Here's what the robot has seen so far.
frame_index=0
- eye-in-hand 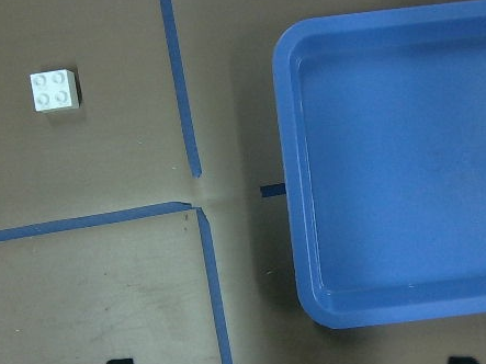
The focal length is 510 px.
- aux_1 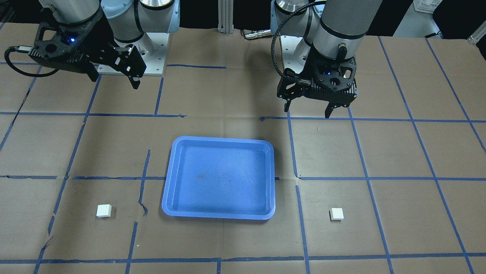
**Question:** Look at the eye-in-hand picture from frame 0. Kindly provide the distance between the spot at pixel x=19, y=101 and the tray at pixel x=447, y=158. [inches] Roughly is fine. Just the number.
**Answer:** 15

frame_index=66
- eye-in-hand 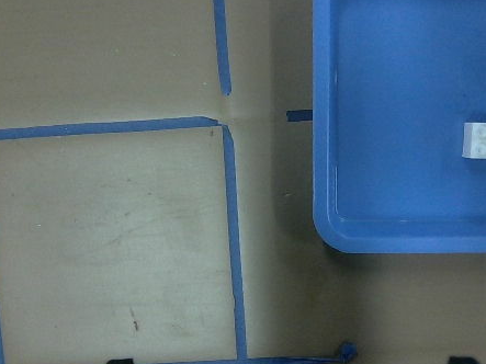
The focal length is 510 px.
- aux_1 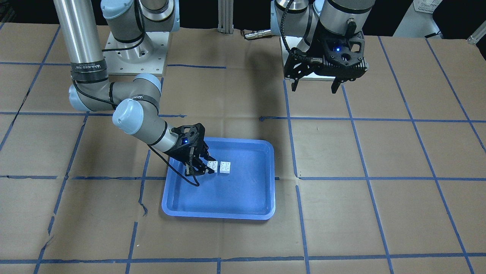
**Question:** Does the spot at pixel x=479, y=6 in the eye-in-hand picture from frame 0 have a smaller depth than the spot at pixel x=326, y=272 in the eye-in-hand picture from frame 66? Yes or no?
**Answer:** Yes

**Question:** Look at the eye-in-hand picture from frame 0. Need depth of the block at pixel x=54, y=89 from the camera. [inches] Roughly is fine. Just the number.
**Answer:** 17

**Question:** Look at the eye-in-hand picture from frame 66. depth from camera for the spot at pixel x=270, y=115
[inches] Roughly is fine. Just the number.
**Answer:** 19

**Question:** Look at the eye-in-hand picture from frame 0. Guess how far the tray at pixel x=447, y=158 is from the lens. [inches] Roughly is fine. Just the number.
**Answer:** 18

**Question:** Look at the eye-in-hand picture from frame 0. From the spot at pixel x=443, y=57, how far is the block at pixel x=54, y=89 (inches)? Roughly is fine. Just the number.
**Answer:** 14

